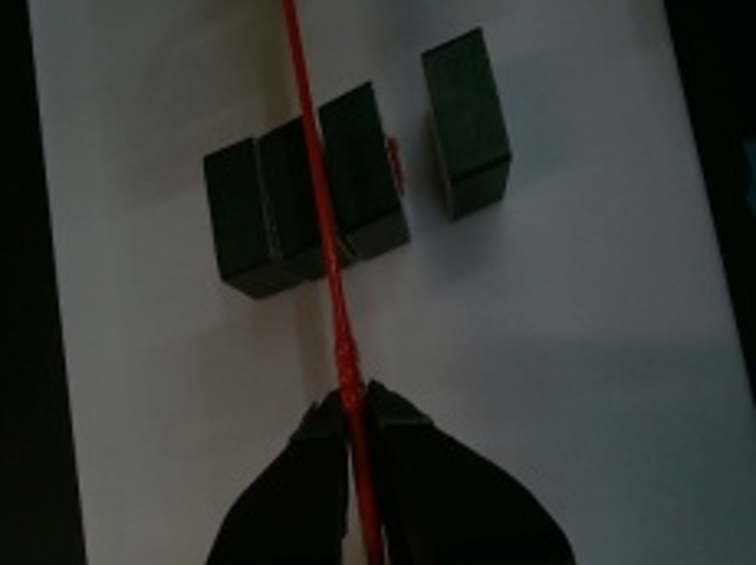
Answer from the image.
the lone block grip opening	0.024 m
